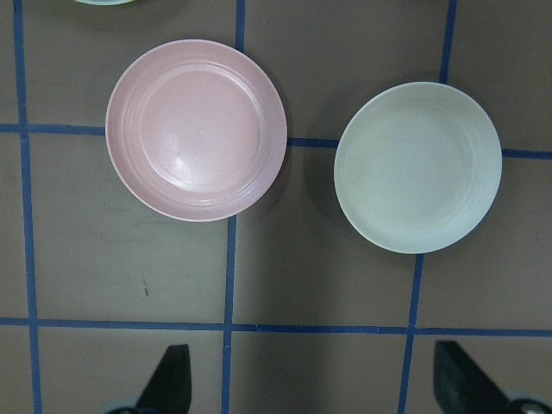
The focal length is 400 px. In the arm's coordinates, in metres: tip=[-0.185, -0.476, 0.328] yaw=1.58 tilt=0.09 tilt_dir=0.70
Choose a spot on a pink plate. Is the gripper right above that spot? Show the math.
Pink plate: at (196, 129)
Spot straight below the gripper: (273, 207)
Offset right in the picture ≈ -0.089 m
Offset up in the picture ≈ 0.096 m
Picture right, in the arm's axes = (cos(yaw), sin(yaw)) = (cos(1.58), sin(1.58)) = (-0.009, 1.000)
Picture up, in the arm's axes = (-sin(yaw), cos(yaw)) = (-1.000, -0.009)
Move = offset right × picture right + offset up × picture up = -0.089 × (-0.009, 1.000) + 0.096 × (-1.000, -0.009) = (-0.095, -0.090) m
New position = tip + move = (-0.185, -0.476) + (-0.095, -0.090) = (-0.280, -0.566) m
Distance to move = √((-0.095)² + (-0.090)²) = 0.131 m
Lined up (within 0.02 m)? 0.131 ≥ 0.02, so no
